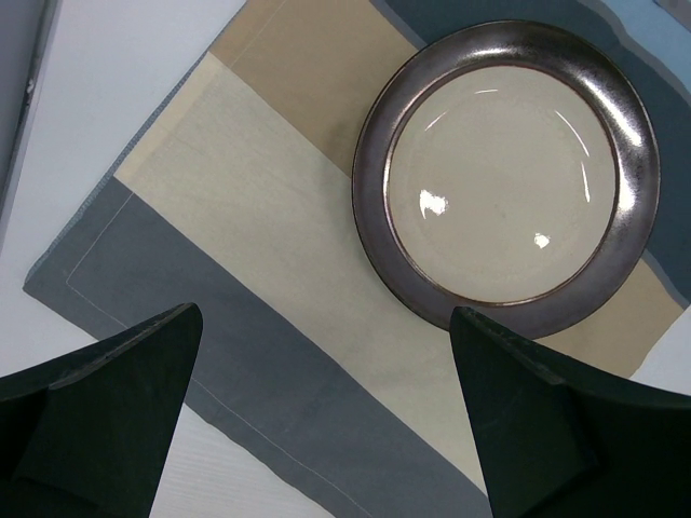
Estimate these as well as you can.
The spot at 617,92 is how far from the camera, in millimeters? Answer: About 294 mm.
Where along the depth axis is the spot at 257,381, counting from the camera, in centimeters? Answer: About 31.6 cm.
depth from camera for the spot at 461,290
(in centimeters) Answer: About 31.1 cm.
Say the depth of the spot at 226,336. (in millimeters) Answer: About 311 mm.
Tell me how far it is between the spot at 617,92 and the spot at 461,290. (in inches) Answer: About 7.0 in.
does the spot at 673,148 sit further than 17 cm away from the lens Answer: Yes.
